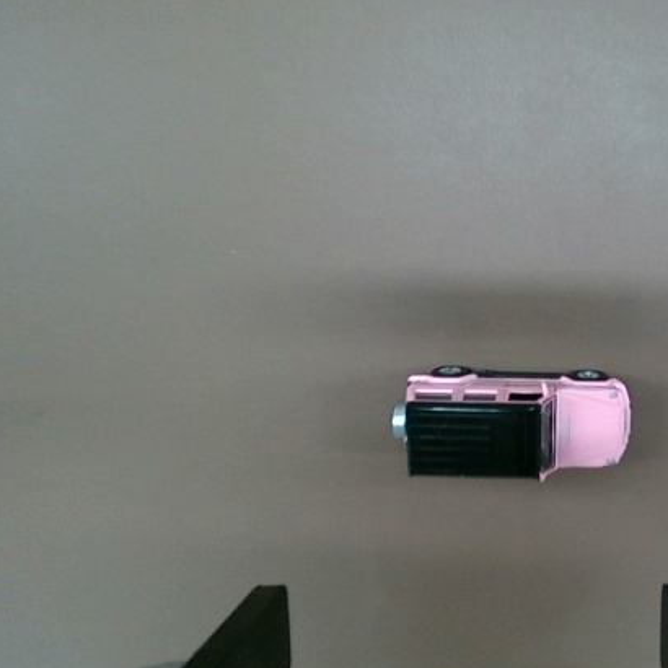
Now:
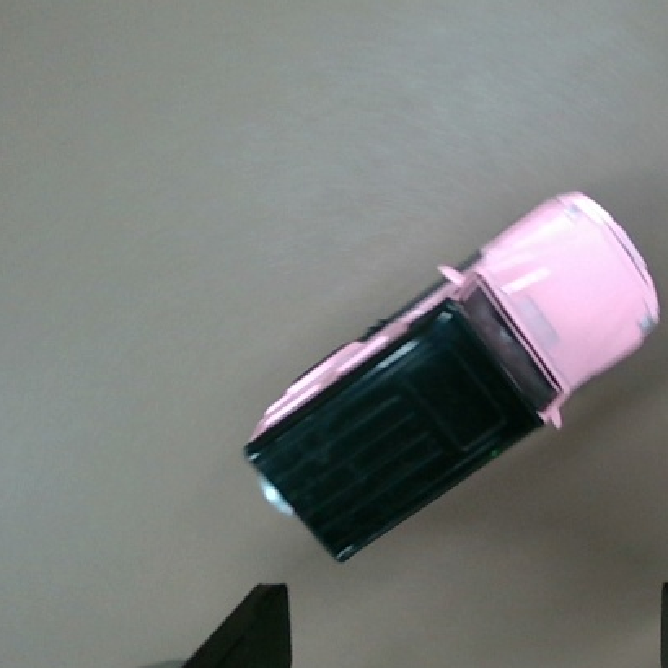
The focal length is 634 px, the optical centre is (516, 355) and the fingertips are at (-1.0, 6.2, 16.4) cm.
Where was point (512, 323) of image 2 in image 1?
[555, 425]
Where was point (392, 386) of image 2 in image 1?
[488, 422]
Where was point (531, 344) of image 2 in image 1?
[556, 439]
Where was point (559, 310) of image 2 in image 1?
[578, 432]
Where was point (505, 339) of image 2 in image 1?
[547, 430]
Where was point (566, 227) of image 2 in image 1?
[606, 398]
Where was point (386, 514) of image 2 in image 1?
[448, 470]
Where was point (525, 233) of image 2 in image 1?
[587, 388]
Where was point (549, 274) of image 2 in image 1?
[585, 414]
